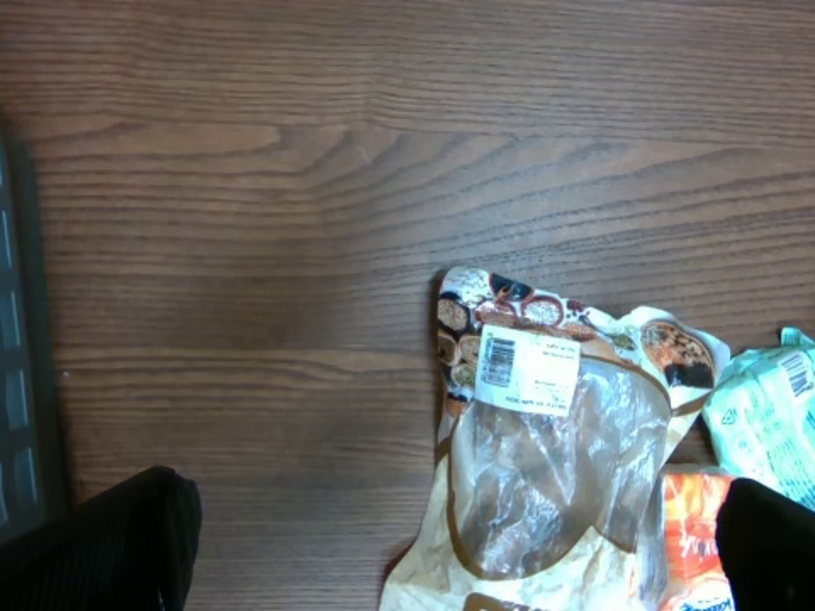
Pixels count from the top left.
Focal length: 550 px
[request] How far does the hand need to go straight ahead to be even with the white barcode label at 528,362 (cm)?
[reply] Approximately 16.0 cm.
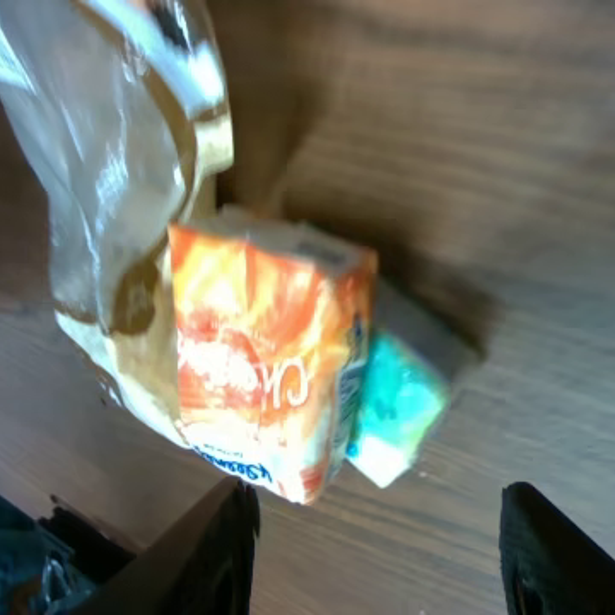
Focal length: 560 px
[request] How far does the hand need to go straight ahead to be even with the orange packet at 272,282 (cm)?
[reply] Approximately 5.6 cm.
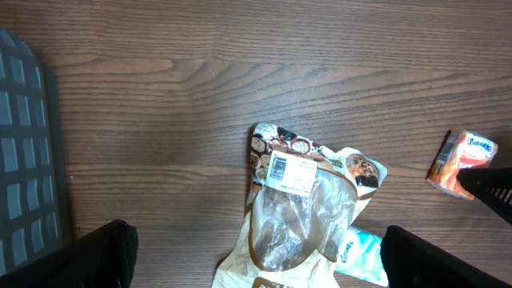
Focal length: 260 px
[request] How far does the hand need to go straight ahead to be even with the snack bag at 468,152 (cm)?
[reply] Approximately 20.8 cm.
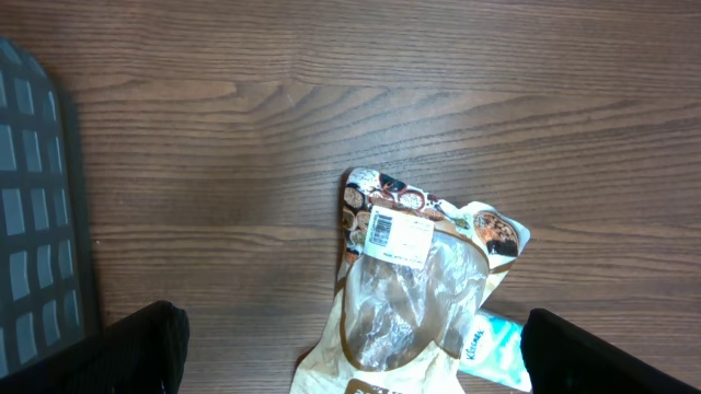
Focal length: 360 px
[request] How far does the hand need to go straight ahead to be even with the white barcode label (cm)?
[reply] Approximately 16.1 cm.
